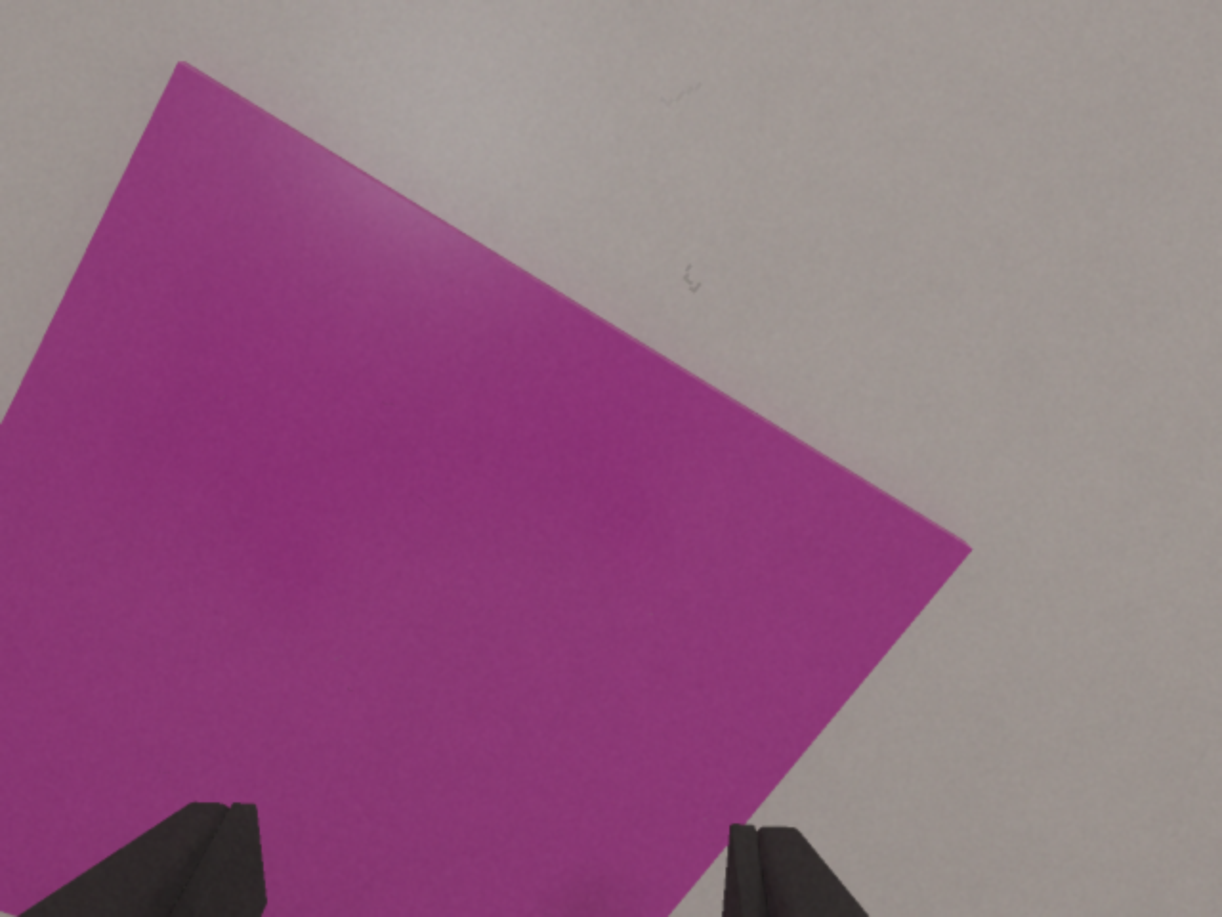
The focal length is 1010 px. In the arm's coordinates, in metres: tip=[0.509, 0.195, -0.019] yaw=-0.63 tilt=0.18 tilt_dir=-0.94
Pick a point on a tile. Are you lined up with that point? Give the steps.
Tile: at (401, 556)
Spot straight below the gripper: (484, 679)
Gap right in the image ≈ -0.008 m
Gap up in the image ≈ 0.016 m
Image right, in the arm's axes = (cos(yaw), sin(yaw)) = (cos(-0.63), sin(-0.63)) = (0.808, -0.589)
Image up, in the arm's axes = (-sin(yaw), cos(yaw)) = (0.589, 0.808)
Move = gap right × image right + gap up × image up = -0.008 × (0.808, -0.589) + 0.016 × (0.589, 0.808) = (0.003, 0.018) m
New position = tip + move = (0.509, 0.195) + (0.003, 0.018) = (0.512, 0.213) m
Distance to move = √(0.003² + 0.018²) = 0.018 m
Lined up (within 0.02 m)? 0.018 < 0.02, so yes
